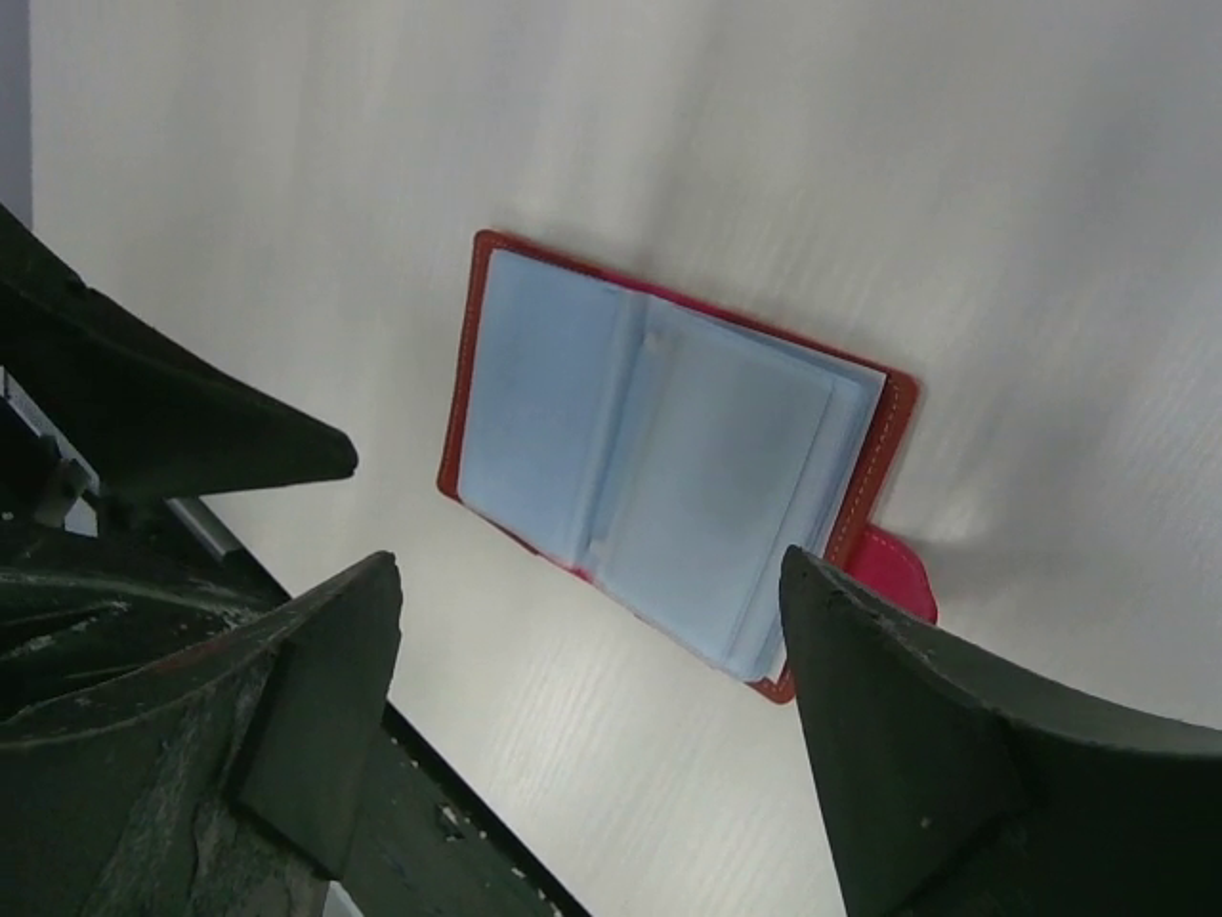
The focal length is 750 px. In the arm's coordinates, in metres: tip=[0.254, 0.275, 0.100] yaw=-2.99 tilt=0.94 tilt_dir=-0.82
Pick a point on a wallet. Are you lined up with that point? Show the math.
Wallet: at (655, 438)
Where the gripper would land if lowered vertically: (763, 506)
Error right in the image ≈ -0.036 m
Error up in the image ≈ 0.017 m
Image right, in the arm's axes = (cos(yaw), sin(yaw)) = (cos(-2.99), sin(-2.99)) = (-0.989, -0.151)
Image up, in the arm's axes = (-sin(yaw), cos(yaw)) = (0.151, -0.989)
Move = error right × image right + error up × image up = -0.036 × (-0.989, -0.151) + 0.017 × (0.151, -0.989) = (0.038, -0.011) m
Goal = tip + move = (0.254, 0.275) + (0.038, -0.011) = (0.292, 0.264) m
Length of the move = √(0.038² + (-0.011)²) = 0.040 m
Lined up (within 0.02 m)? 0.040 ≥ 0.02, so no
